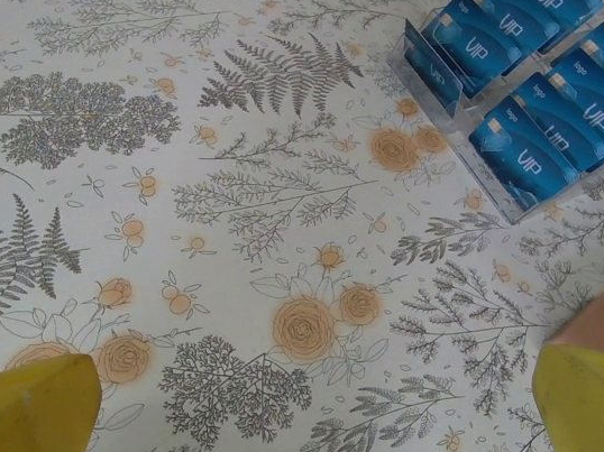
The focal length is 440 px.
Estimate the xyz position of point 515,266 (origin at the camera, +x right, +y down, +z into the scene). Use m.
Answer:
(0.165, 0.031, 0.335)

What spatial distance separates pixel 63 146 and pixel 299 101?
186 mm

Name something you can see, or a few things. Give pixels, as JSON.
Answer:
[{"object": "clear rack", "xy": [486, 174]}]

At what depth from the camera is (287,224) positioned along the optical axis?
0.312 m

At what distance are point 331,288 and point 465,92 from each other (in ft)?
0.709

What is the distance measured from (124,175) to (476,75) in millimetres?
301

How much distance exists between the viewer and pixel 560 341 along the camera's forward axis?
0.291 m

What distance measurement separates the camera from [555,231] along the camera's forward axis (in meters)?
0.360

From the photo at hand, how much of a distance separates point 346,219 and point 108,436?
20.0 cm

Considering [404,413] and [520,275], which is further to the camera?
[520,275]

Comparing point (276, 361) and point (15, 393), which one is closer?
point (15, 393)

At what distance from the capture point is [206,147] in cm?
33.0

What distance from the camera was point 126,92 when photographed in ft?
1.113

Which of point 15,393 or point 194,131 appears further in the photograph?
point 194,131

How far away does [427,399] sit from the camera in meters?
0.273

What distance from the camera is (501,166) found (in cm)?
36.6

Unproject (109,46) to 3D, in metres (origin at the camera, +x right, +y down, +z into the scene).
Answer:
(-0.160, -0.150, 0.359)

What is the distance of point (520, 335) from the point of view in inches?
12.10
